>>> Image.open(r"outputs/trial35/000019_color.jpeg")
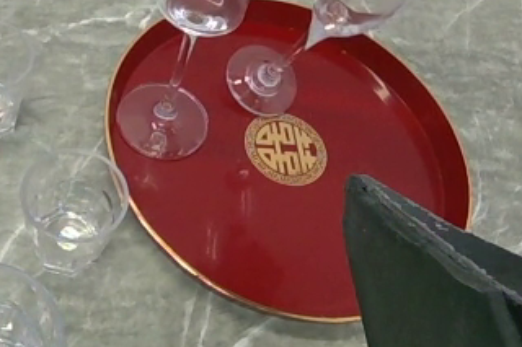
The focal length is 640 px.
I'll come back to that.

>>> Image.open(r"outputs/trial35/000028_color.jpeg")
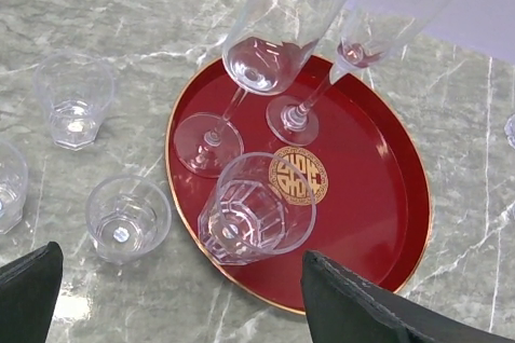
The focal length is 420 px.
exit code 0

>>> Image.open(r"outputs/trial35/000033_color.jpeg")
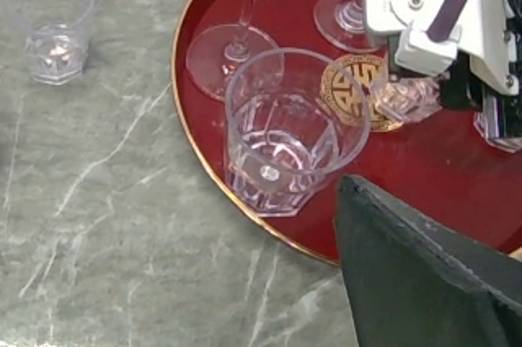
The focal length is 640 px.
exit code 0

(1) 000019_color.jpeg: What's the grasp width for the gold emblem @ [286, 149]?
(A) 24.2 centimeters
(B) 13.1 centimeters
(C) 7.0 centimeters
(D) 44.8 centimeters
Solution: C
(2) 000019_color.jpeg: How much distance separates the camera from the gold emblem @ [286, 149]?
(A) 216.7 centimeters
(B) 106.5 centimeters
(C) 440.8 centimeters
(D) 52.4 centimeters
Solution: D
